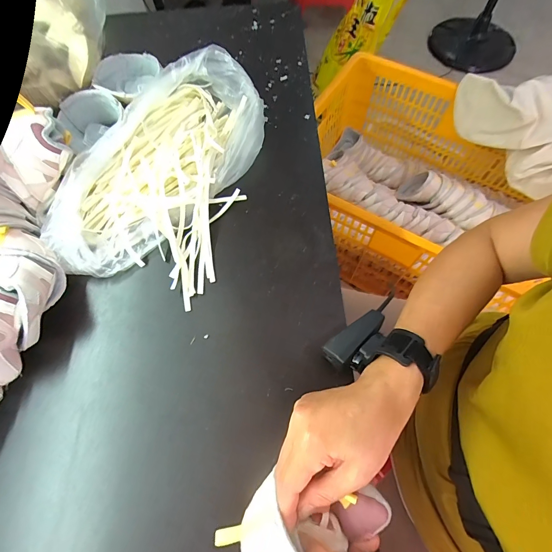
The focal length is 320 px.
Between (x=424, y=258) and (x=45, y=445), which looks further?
(x=424, y=258)

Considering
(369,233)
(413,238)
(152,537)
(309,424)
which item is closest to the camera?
(309,424)

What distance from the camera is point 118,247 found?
40.7 cm

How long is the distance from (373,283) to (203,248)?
505mm

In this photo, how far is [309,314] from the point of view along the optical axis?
1.254 ft

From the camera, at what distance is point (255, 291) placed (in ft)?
1.295

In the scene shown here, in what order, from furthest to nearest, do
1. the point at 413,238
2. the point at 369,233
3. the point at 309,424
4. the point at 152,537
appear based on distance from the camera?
1. the point at 369,233
2. the point at 413,238
3. the point at 152,537
4. the point at 309,424

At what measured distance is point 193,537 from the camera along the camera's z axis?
11.86 inches

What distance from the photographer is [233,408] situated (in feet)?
1.125

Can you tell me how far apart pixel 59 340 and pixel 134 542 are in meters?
0.234

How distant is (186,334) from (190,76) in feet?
1.158

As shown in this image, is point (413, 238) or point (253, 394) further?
point (413, 238)

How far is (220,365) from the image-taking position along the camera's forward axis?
0.358 m

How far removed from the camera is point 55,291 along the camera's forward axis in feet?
1.251

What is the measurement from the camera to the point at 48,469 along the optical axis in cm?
31.6

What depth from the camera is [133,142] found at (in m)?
0.427

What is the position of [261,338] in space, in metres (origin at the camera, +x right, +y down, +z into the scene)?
(-0.017, 0.074, 0.372)

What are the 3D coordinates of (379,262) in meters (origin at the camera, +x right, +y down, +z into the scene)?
(0.228, -0.030, 0.698)

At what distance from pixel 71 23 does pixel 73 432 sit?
0.500m

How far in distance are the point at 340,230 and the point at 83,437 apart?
21.83 inches

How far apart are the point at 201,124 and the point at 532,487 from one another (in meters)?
0.529

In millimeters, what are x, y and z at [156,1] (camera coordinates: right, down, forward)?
(-418, -962, 1108)

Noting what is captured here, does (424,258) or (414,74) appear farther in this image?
(414,74)
